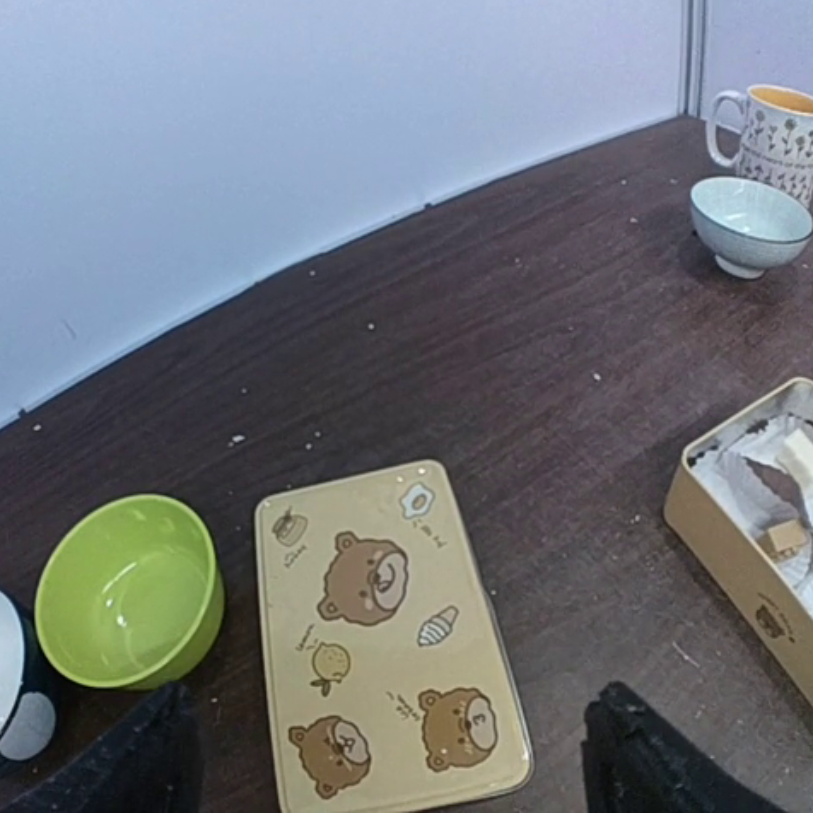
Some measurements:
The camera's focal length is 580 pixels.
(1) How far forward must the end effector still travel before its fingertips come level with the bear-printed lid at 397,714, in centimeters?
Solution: 10cm
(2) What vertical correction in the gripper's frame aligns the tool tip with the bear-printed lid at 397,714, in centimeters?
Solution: down by 14cm
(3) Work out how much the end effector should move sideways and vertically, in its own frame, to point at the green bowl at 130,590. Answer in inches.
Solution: left by 6in, down by 5in
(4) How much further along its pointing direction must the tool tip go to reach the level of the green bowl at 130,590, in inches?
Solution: 7in
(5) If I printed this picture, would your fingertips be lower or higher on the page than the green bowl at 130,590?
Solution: lower
